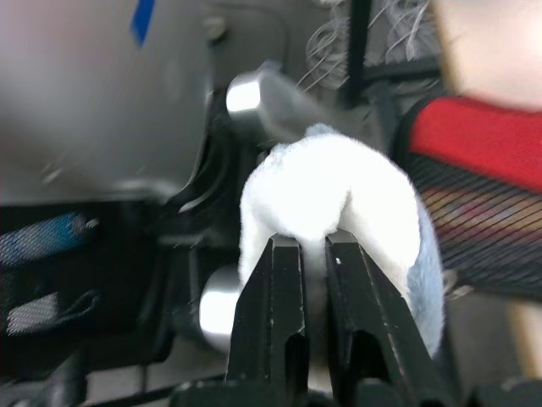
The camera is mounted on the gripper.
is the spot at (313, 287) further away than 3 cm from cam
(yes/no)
yes

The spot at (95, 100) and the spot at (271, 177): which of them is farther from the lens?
spot at (95, 100)

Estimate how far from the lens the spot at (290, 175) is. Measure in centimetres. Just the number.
9.4

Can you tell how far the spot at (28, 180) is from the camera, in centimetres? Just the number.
14.4

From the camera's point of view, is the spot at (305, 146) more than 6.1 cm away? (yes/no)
yes

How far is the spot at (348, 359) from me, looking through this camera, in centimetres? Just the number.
6.6

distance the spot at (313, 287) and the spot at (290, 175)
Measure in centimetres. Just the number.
3.1

